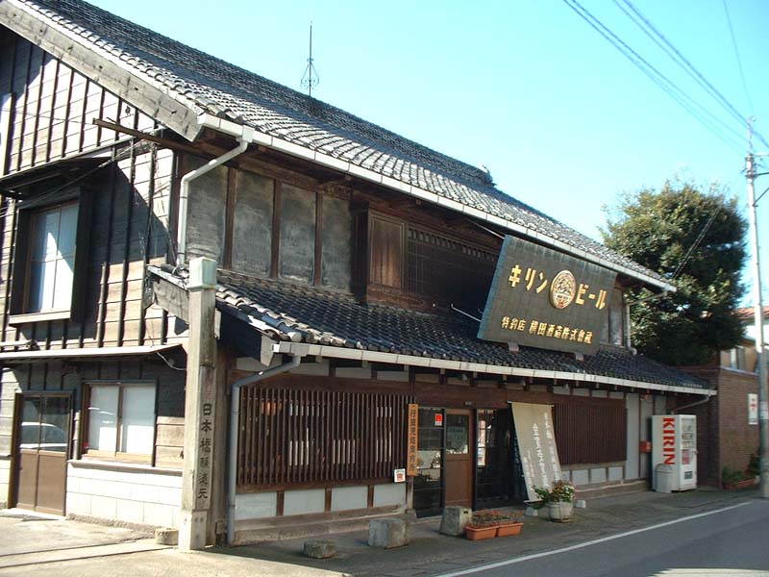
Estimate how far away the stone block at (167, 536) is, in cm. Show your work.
Edges: (154, 536), (178, 536)
True span ≈ 32.2 cm
Span in pixels = 178 - 154 = 24 px
Focal length ≈ 720 px
Depth = focal length × true span / span in pixels = 720 × 32.2 / 24 = 966.0 cm
